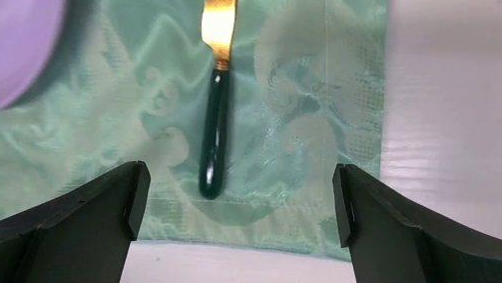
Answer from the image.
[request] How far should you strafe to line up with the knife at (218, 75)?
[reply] 1.4 cm left.
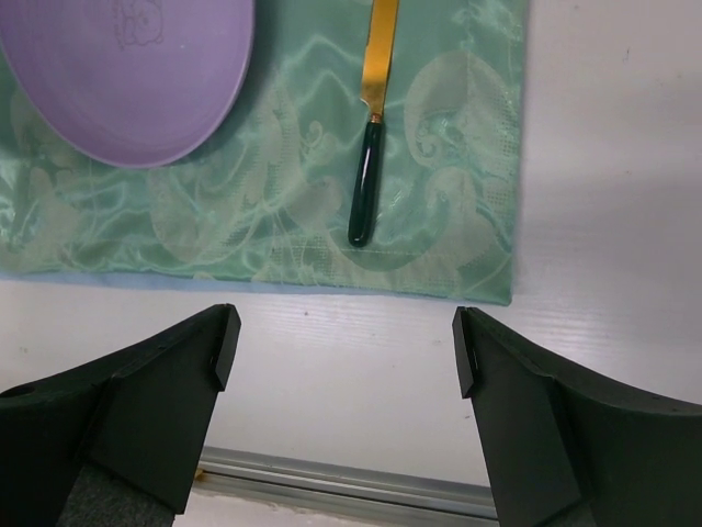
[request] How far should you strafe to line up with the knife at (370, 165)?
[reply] 1.1 cm right.
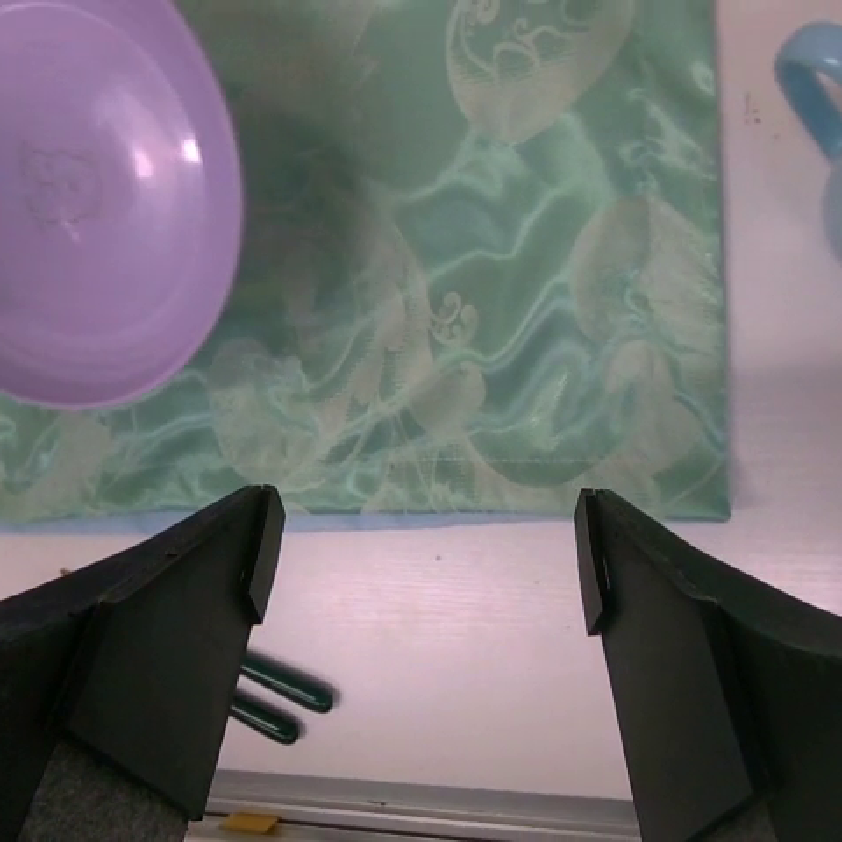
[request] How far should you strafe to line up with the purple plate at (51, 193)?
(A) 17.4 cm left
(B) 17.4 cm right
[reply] (A)
